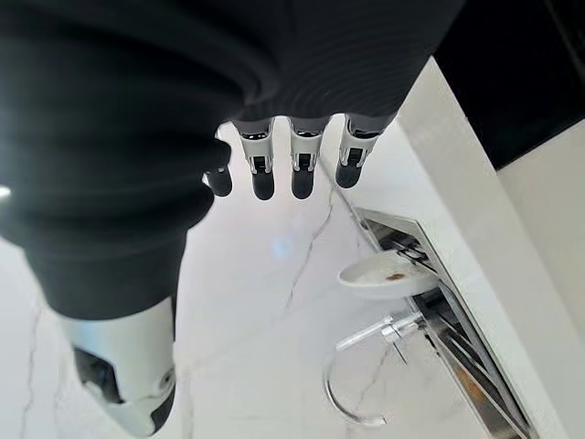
Input: If I'm looking through this camera, how far away is the spot at pixel <166, 390>?
Output: 3 in
Input: Which has the larger distance to the camera, the spot at pixel <350, 244> or the spot at pixel <351, 100>?
Output: the spot at pixel <350, 244>
Input: I'm trying to figure out how much farther back the spot at pixel <41, 319> is than the spot at pixel <548, 265>. Any idea?
Output: 15 in
